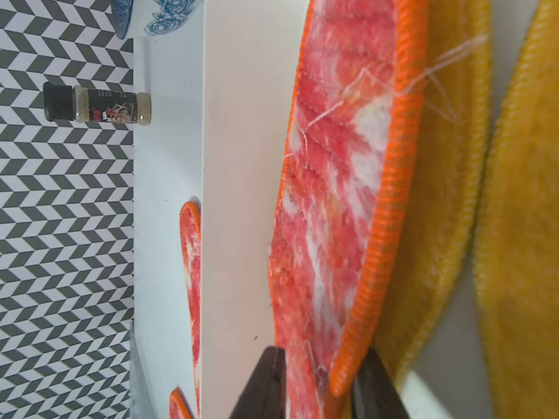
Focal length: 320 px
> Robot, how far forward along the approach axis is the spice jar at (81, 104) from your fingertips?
around 28.4 centimeters
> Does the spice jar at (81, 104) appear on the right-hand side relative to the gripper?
no
